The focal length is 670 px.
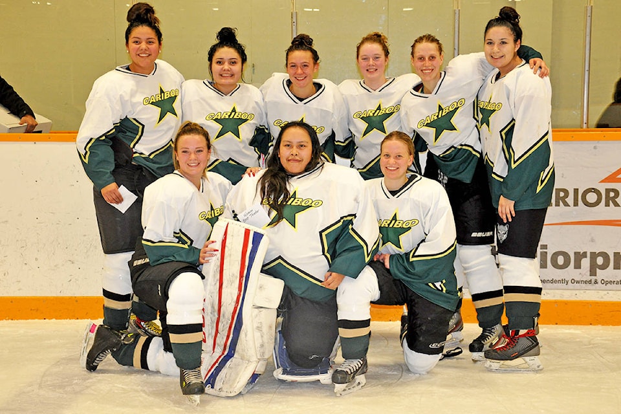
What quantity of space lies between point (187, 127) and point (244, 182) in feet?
1.04

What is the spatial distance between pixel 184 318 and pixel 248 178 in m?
0.65

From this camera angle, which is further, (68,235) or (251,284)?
(68,235)

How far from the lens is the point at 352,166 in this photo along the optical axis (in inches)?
132

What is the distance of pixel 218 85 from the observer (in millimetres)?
3178

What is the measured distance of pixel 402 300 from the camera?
2.83 m

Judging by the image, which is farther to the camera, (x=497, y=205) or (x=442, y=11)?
(x=442, y=11)

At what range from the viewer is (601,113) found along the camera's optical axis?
3930 millimetres

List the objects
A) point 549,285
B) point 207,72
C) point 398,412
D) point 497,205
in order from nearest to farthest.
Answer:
point 398,412, point 497,205, point 549,285, point 207,72

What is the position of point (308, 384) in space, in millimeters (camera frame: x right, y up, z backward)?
(-9, -706, -2682)

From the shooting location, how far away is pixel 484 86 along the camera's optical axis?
118 inches

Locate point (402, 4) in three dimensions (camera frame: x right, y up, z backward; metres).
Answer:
(0.57, 1.26, -4.19)

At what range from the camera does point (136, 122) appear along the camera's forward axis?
3051mm

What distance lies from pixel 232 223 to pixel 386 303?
0.73 m

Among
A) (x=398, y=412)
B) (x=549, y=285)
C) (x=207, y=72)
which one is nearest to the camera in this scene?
(x=398, y=412)

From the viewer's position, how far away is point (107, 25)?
4289 millimetres

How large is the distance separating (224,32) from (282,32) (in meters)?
1.12

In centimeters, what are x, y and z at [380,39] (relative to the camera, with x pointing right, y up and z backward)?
(32, 77, -312)

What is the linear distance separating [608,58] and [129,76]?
273 cm

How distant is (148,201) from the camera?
2.65 meters

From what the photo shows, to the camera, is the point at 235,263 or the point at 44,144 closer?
the point at 235,263

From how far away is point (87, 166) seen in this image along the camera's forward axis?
297 cm

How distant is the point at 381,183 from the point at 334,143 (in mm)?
451
